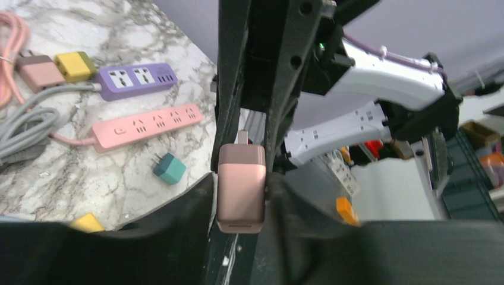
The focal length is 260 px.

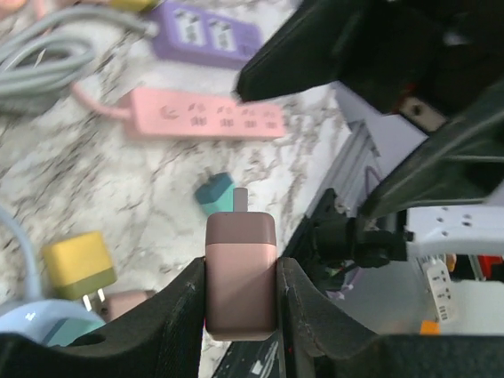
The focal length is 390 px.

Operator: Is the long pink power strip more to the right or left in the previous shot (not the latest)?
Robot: left
